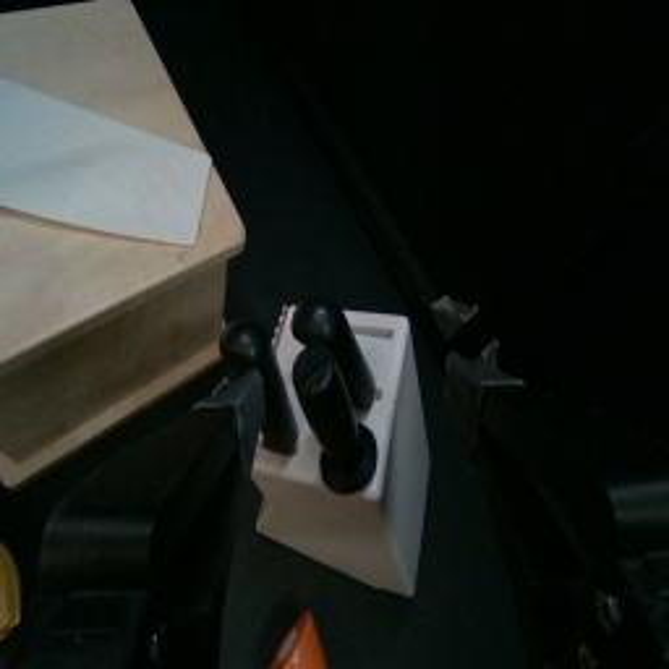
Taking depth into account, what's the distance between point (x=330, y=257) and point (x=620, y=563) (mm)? That's roughly 282 mm.
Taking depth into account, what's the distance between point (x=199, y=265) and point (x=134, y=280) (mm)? That's roughly 30 mm.
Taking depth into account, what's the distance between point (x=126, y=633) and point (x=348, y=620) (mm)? That's roughly 208 mm.
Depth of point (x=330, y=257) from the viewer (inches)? It's 13.3 in away.
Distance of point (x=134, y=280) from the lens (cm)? Estimated at 18.7 cm.
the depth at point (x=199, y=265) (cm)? Roughly 20.1 cm.
